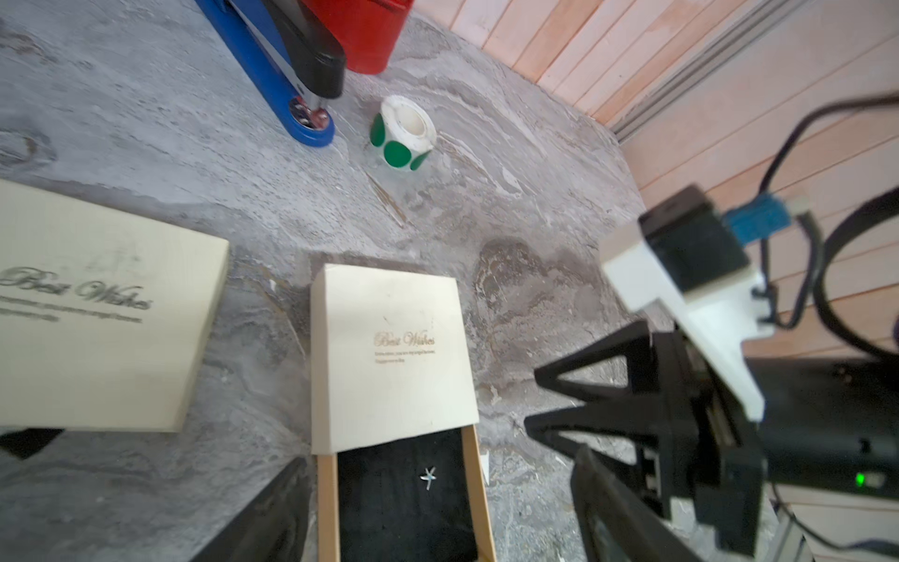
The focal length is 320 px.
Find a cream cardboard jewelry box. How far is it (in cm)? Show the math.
Location: (114, 279)
Edges: (106, 429), (114, 210)
Span in pixels = sqrt((114 - 106)^2 + (429 - 210)^2) = 219 px
Real span: about 8.1 cm
Depth = focal length * real span / span in pixels = 320 * 8.1 / 219 = 11.8 cm
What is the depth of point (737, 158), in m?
0.573
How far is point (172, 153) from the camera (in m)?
0.183
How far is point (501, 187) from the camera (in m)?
0.359
